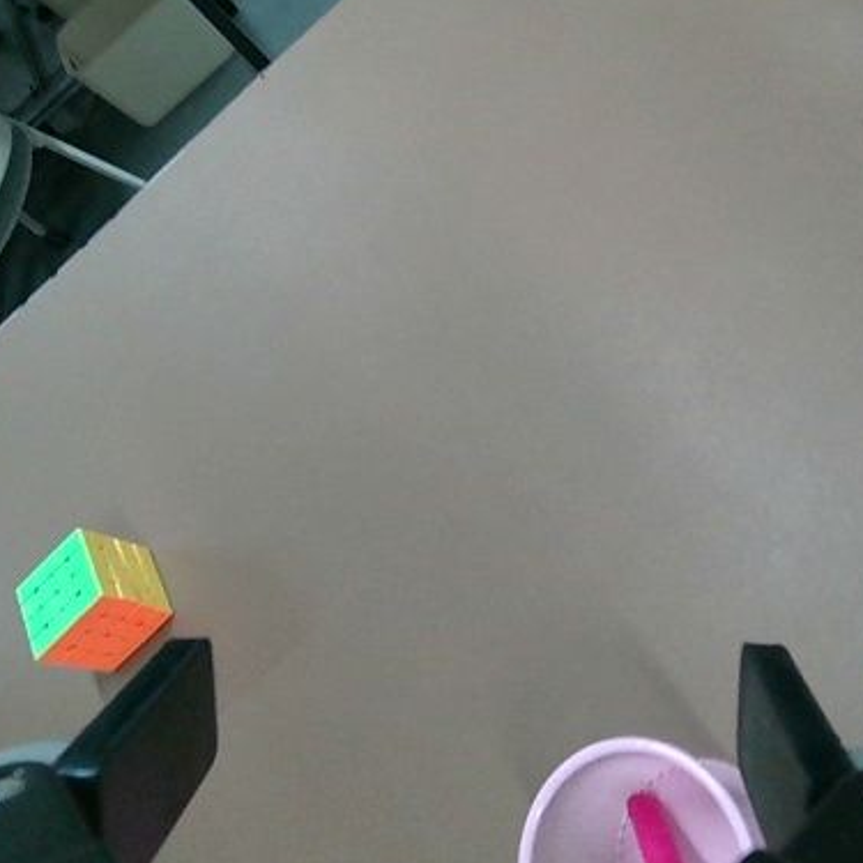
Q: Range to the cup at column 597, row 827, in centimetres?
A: 38.3
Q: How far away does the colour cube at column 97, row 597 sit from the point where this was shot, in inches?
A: 21.3
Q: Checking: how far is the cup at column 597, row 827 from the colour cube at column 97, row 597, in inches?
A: 13.3
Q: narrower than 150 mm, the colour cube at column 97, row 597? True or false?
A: True
